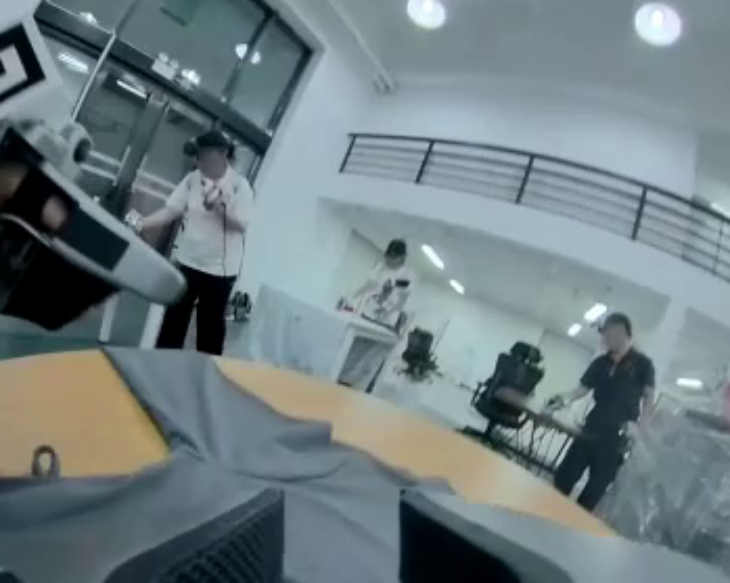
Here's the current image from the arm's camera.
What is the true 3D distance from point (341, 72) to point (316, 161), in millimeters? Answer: 1632 millimeters
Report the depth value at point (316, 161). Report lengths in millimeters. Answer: 5171 millimeters
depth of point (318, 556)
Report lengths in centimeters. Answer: 18.0 centimeters
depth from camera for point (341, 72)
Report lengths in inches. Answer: 193.4 inches
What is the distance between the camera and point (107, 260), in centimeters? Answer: 13.8 centimeters
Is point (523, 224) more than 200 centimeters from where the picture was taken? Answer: yes
